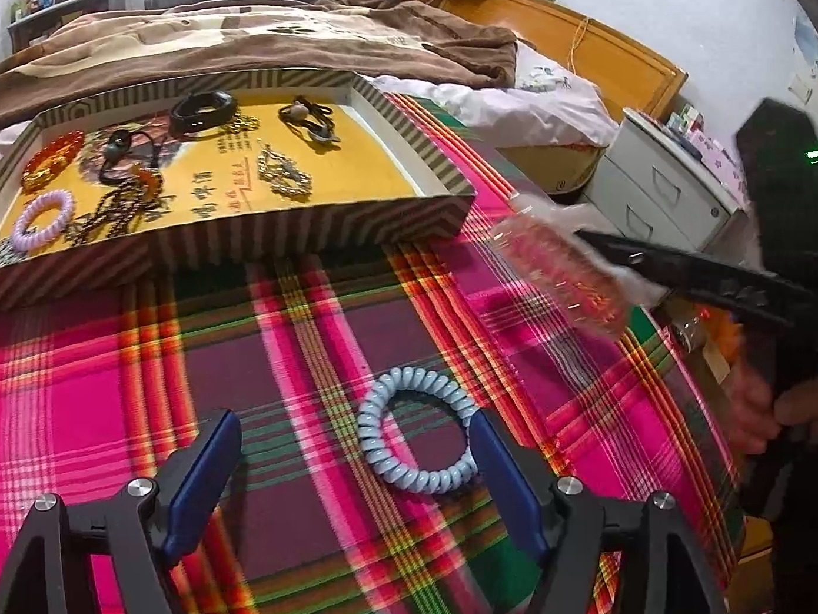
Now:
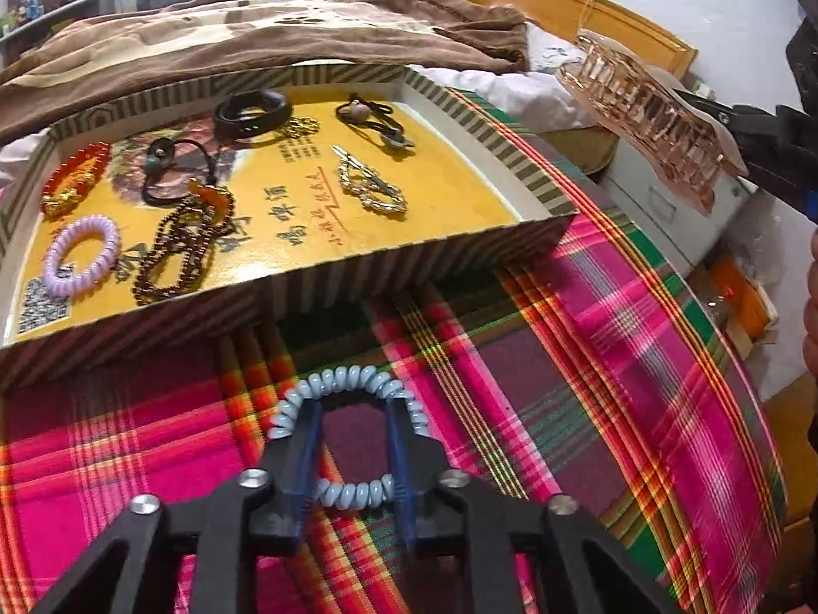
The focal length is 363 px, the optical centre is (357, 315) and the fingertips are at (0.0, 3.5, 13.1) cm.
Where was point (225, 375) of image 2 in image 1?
[124, 314]
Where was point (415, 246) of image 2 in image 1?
[281, 212]
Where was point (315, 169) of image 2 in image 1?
[242, 159]
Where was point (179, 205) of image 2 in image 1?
[122, 183]
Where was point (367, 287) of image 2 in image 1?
[245, 250]
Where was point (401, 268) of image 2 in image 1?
[274, 234]
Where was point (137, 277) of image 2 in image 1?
[77, 236]
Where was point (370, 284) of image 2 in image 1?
[247, 247]
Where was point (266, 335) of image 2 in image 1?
[162, 286]
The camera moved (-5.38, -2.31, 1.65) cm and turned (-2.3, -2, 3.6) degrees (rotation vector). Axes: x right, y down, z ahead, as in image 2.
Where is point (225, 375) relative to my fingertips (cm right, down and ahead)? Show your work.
Match in image 1: (124, 314)
Lens distortion: too large to triangulate
Depth by eye ≈ 13.4 cm
Right of the camera ≈ -5.2 cm
Down from the camera ≈ 2.4 cm
From the fingertips = (right, down, depth) - fingertips = (-5.2, 2.4, 13.4) - (0.0, 3.5, 13.1) = (-5.2, -1.1, 0.3) cm
Is that point where the fingertips would close? no
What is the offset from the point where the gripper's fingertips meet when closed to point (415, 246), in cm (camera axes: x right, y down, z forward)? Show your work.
Match in image 1: (281, 212)
Lens distortion: small
With the camera's turn undone = (281, 212) rotated by (2.3, 2, -3.6) degrees = (287, 201)
Disparity in x = 287 - 415 = -128 px
Pixels from centre = 287 - 357 = -70 px
Depth = (focal length · move right - pixels from centre · move ahead) / disparity = (363 · (-5.38) - (-70) · 1.65) / (-128) = (-1952.94 - (-115.5)) / (-128) = -1837.44 / (-128) = 14.4 cm
Right of the camera = (x - centre x) · depth / focal length = (415 - 357) · 14.4 / 363 = 2.3 cm
Down from the camera = (y - centre y) · depth / focal length = (246 - 315) · 14.4 / 363 = -2.7 cm
From the fingertips = (right, down, depth) - fingertips = (2.3, -2.7, 14.4) - (0.0, 3.5, 13.1) = (2.3, -6.2, 1.3) cm
Is that point where the fingertips would close? no
